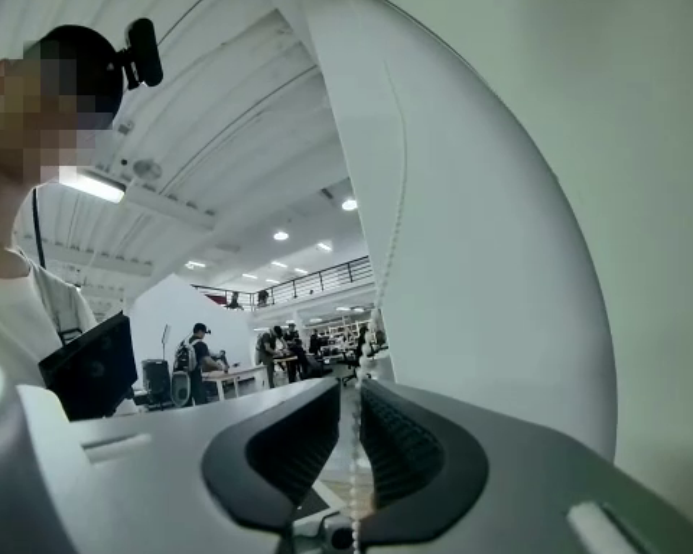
proximity winner the spot at pixel <217, 134> vs the spot at pixel <211, 110>: The spot at pixel <211, 110>
depth to the spot at pixel <321, 456>: 0.08 meters
real distance the spot at pixel <511, 276> to the spot at pixel <321, 456>: 0.20 meters
spatial distance the spot at pixel <292, 166> to the spot at pixel <324, 181>: 0.32 meters
farther target (the spot at pixel <511, 276>, the spot at pixel <324, 181>): The spot at pixel <324, 181>
the spot at pixel <309, 188> camera distance: 1.79 meters
the spot at pixel <211, 110> to the spot at pixel <217, 134> dist: 0.21 meters
the spot at pixel <292, 166> camera range: 1.75 meters
